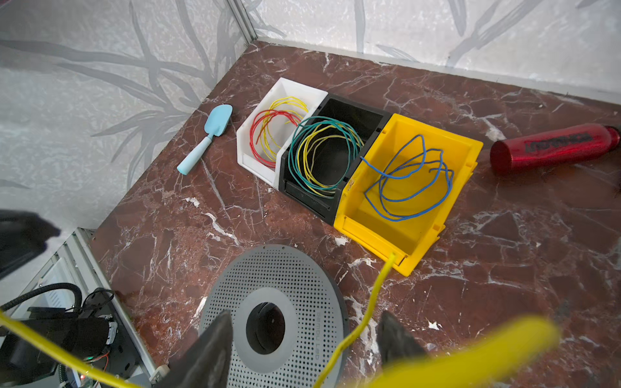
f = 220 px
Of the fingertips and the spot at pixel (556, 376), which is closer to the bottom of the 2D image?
the spot at pixel (556, 376)
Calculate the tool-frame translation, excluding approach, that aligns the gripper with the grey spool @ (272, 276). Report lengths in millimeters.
38 millimeters left, 141 millimeters down
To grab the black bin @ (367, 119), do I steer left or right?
right
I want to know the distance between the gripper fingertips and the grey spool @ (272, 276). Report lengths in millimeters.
about 217 millimeters
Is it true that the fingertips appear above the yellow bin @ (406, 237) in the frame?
no
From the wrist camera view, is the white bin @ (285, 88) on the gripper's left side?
yes
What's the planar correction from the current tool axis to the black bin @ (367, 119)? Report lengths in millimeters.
112 millimeters right, 31 millimeters up
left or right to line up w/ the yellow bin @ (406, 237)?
right
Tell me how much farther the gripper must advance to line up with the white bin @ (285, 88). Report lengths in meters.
about 0.428 meters
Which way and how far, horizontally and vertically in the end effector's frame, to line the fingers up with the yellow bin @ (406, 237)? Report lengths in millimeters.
159 millimeters right, 113 millimeters down
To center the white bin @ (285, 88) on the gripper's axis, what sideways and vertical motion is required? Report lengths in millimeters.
29 millimeters left, 70 millimeters up
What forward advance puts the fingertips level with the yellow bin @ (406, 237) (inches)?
about 8.0 inches
